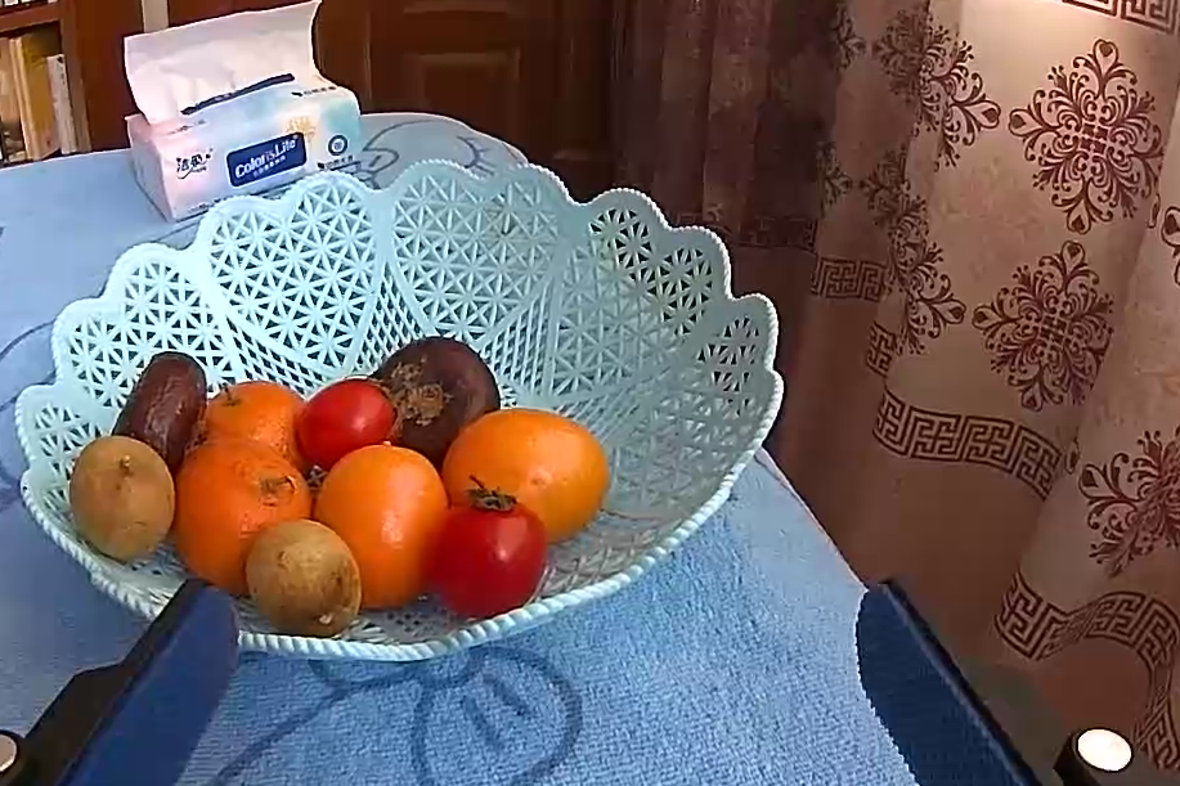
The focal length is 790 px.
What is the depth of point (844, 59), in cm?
76.6
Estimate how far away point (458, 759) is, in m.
0.16
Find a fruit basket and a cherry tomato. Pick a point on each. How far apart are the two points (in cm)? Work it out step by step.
Fruit basket: pixel (609, 317), depth ≈ 27.4 cm
Cherry tomato: pixel (351, 414), depth ≈ 20.6 cm
Offset in the image plane ≈ 8.0 cm
Depth offset = 27.4 − 20.6 = 6.8 cm
Distance = √(offset in the image plane² + depth offset²) = √(8.0² + 6.8²) = 10.5 cm
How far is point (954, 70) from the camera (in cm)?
49.5
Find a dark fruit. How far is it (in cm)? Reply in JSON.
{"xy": [436, 380], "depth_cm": 23.2}
